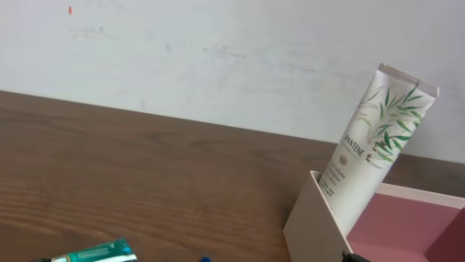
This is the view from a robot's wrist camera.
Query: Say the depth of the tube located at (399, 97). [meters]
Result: roughly 0.234 meters
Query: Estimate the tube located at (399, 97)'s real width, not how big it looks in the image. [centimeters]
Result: roughly 4.7 centimeters
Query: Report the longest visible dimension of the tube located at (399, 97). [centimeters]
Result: roughly 12.6 centimeters
